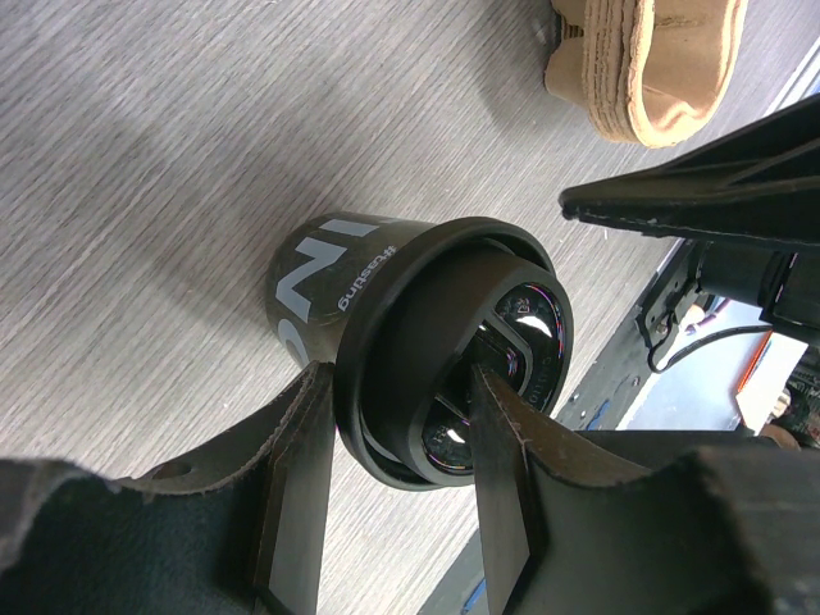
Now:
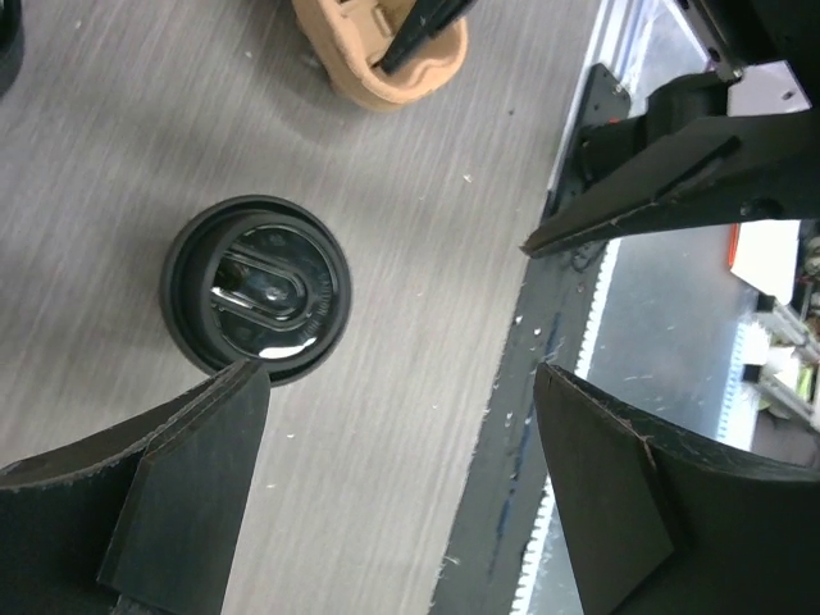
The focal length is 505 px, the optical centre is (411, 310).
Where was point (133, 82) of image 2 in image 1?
out of view
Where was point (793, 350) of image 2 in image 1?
hidden
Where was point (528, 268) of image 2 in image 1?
[607, 344]
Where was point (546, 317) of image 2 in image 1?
[596, 402]
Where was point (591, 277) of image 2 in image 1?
[646, 373]
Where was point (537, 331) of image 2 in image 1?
[583, 413]
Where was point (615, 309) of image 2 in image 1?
[647, 408]
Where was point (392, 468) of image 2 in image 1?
[407, 527]
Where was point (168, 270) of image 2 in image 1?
[382, 306]
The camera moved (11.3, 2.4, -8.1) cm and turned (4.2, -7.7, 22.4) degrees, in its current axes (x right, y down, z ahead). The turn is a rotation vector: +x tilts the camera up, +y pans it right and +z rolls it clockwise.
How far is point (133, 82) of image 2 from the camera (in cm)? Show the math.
Same point in image 1: out of view, so can't triangulate
Estimated depth ~ 28.1 cm
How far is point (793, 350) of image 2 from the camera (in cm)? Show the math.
Same point in image 1: hidden, so can't triangulate
Estimated depth ~ 85.3 cm
